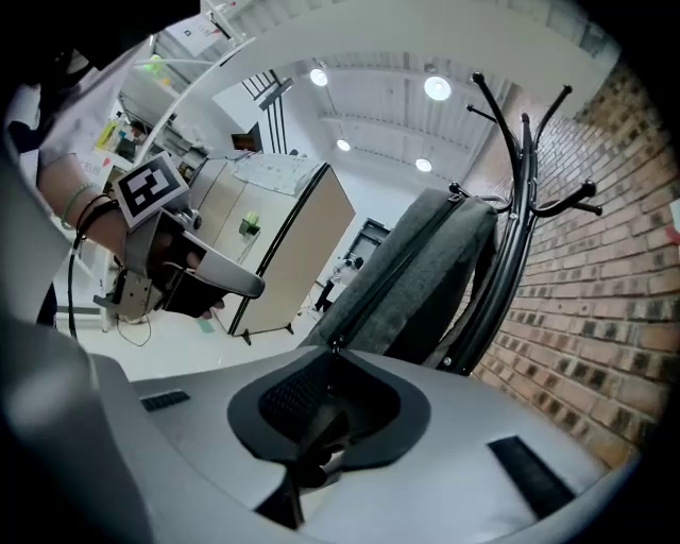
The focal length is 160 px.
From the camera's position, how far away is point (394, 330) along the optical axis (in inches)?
4.74

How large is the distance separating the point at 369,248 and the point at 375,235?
45.3 centimetres

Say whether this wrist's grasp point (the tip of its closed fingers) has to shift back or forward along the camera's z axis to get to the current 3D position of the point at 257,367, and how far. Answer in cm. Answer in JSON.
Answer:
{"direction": "back", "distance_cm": 3.2}

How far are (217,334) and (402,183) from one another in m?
5.819

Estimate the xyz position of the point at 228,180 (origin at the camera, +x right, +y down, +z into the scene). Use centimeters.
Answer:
(-138.2, -114.6, 167.4)

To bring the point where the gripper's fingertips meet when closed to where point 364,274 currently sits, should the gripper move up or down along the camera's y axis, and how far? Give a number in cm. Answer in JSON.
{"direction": "up", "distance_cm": 4.8}

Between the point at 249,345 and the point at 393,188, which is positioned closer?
the point at 249,345

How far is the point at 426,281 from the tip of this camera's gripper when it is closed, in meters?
0.093

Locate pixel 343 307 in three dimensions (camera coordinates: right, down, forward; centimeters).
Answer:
(0.5, 3.2, 13.2)

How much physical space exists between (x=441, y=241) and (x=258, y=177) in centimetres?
183.9

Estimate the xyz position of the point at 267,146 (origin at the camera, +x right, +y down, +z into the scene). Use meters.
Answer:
(-1.561, -2.763, 2.908)

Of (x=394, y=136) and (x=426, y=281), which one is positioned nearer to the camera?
(x=426, y=281)

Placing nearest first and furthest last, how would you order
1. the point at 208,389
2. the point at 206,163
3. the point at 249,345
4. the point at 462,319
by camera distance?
the point at 208,389 → the point at 462,319 → the point at 249,345 → the point at 206,163

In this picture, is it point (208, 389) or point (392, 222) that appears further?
point (392, 222)

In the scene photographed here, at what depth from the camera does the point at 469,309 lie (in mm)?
169

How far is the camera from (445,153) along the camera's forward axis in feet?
11.055

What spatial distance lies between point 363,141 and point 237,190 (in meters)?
4.982

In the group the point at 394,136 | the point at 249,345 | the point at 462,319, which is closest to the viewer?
the point at 462,319

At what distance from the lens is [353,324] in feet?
0.404

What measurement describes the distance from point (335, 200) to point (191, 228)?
1.479 metres

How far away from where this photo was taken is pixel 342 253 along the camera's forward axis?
5.162m

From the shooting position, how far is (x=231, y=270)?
0.150m

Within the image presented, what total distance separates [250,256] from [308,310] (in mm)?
2034

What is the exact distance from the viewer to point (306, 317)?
9.059 ft

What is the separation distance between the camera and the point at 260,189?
54.88 inches

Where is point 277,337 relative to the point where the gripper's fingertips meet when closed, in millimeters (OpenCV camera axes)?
(-691, 745, 1645)

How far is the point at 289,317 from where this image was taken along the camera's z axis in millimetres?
1943
